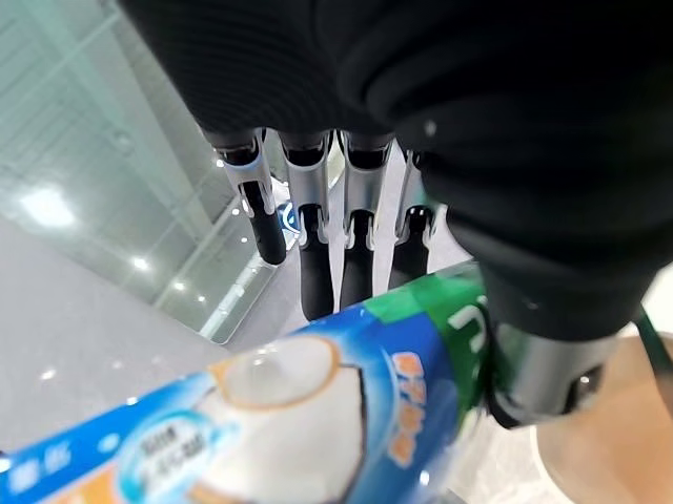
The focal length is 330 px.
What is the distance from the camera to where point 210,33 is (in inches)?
2.40

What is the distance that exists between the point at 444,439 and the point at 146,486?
5.5 centimetres

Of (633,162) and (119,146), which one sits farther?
(119,146)

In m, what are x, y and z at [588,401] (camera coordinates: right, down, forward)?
(0.058, 0.031, 0.079)

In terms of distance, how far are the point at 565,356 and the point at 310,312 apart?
10.5cm

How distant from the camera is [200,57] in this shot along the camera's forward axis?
0.218 feet

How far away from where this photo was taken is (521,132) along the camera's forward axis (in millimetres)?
48

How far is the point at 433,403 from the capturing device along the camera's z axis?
6.9cm

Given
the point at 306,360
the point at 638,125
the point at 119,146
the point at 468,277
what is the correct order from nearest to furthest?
the point at 638,125 → the point at 306,360 → the point at 468,277 → the point at 119,146

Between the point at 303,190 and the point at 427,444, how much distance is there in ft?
0.388

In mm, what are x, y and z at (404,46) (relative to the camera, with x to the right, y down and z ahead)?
(9, -34, 50)

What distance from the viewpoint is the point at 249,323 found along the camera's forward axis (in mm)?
584

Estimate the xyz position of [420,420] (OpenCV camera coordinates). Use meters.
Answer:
(0.015, 0.030, 0.067)

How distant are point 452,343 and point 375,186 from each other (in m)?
0.091

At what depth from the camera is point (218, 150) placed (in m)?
0.126

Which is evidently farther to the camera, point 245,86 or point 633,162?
point 245,86

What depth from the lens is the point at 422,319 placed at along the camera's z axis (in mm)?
77

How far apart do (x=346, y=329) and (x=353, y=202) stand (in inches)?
3.66

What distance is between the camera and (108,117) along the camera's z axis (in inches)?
21.82

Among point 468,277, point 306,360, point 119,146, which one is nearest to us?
point 306,360

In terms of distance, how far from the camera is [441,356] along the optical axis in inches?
2.87

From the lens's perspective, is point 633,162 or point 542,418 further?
point 542,418

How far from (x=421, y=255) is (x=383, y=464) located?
11.0cm
